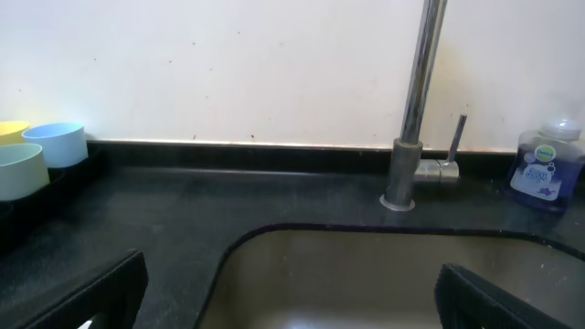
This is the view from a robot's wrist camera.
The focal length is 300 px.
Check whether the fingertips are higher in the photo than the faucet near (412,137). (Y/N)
N

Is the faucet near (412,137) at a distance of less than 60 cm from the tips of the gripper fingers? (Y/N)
Y

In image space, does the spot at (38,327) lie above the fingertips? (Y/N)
N

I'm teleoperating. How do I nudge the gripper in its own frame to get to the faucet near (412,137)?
right 14.8 cm, down 6.9 cm and forward 28.3 cm

